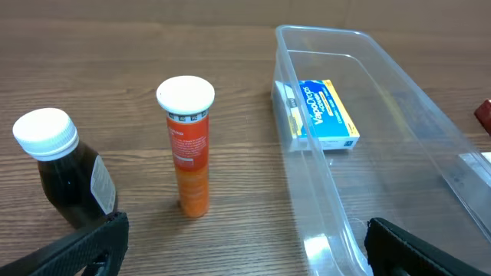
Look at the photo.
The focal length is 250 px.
### Where does the white cap seen at 44,129 sit laterally compared with the fingertips? Give it in metres. Count left as positive.
0.121

### Point the gripper at the white cap seen at 44,129: going by the camera picture, up or down?
up

### Forward gap along the tool axis between gripper tips and the white cap seen at 44,129? Give it in metres.
0.065

